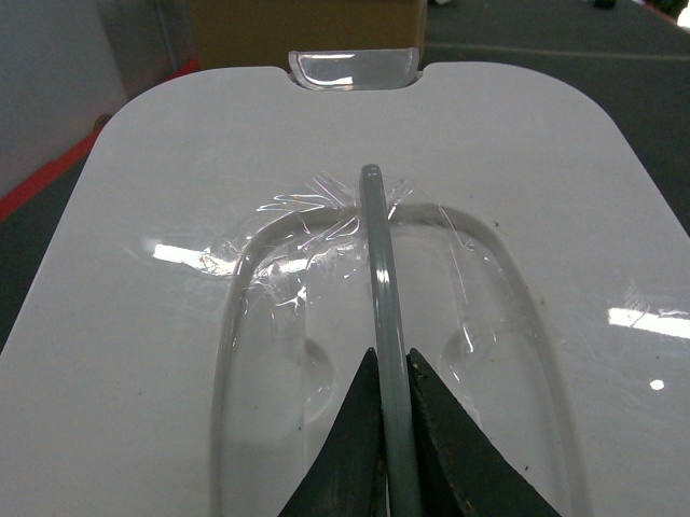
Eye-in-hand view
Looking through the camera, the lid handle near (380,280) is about 9.4 centimeters away.
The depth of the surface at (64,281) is 13.9 centimeters.
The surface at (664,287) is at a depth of 13.7 centimeters.
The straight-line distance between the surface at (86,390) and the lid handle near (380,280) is 8.9 centimeters.
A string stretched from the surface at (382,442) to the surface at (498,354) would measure 6.5 centimeters.
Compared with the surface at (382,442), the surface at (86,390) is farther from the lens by 4.7 centimeters.
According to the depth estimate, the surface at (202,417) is 11.6 centimeters from the camera.
